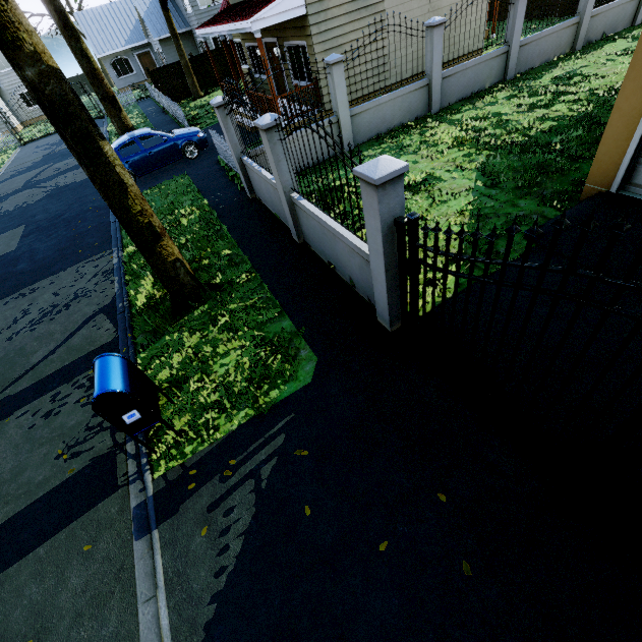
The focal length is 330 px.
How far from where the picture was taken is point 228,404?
485 cm

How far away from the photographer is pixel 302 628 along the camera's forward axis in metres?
2.98

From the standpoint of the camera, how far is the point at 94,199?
13103 mm

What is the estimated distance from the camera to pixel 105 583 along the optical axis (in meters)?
3.65

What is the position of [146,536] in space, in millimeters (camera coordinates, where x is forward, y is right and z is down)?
(3915, -2108, 2600)

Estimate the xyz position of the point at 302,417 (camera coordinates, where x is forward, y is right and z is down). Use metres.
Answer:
(4.41, -0.25, 1.31)

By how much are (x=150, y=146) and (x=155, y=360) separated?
486 inches

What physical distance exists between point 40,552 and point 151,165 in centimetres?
1316

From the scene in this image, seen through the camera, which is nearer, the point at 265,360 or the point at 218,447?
the point at 218,447

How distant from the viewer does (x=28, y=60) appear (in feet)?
13.3

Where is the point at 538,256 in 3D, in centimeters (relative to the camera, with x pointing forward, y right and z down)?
(534, 358, -105)

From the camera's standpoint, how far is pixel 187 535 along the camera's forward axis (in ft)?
12.4

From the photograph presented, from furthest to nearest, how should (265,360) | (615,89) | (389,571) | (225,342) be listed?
(615,89), (225,342), (265,360), (389,571)

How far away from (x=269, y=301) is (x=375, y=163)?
3.47m

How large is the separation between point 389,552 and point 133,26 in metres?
48.2

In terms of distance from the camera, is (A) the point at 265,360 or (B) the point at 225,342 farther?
(B) the point at 225,342

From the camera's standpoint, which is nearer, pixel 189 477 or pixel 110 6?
pixel 189 477

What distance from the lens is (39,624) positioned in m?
3.51

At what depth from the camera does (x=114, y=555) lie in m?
3.84

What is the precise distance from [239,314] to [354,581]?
4.40 m

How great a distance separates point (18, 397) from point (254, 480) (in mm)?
5248

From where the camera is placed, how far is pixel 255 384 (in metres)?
4.99

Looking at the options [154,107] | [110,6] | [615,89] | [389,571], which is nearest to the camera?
[389,571]
